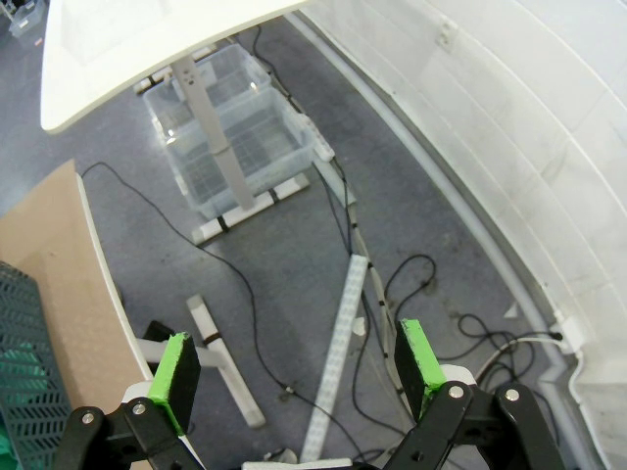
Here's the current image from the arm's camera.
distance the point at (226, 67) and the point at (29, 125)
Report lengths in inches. 55.2in
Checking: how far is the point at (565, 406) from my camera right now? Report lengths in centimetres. 99.6cm
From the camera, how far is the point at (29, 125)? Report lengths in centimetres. 167.5cm
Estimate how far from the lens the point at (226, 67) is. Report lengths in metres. 1.552m
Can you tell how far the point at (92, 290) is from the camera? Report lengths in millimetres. 381mm
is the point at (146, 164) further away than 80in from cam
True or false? False
